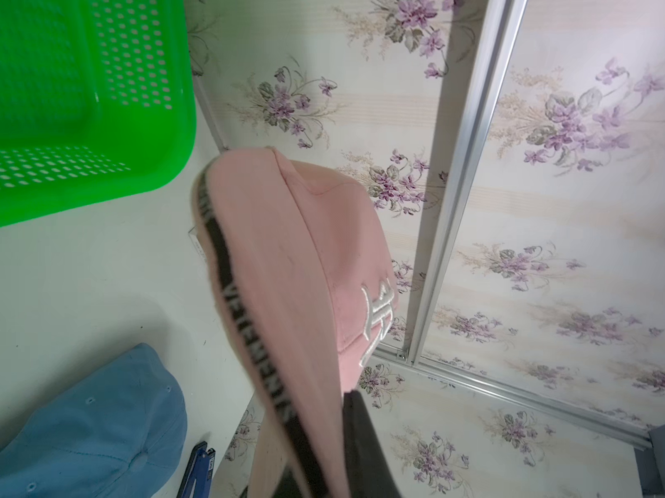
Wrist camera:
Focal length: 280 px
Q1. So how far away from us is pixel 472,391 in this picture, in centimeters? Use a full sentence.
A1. The z-distance from the camera to pixel 472,391 is 78.5 cm.

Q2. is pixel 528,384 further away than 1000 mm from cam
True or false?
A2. false

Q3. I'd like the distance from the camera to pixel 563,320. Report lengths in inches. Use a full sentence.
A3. Pixel 563,320 is at a depth of 20.6 in.

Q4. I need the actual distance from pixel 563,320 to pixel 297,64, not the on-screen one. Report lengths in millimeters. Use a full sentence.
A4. Between pixel 563,320 and pixel 297,64, the distance is 623 mm.

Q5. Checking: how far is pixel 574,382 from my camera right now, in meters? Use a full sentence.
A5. From where the picture was taken, pixel 574,382 is about 0.645 m away.

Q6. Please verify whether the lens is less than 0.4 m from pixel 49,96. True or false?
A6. true

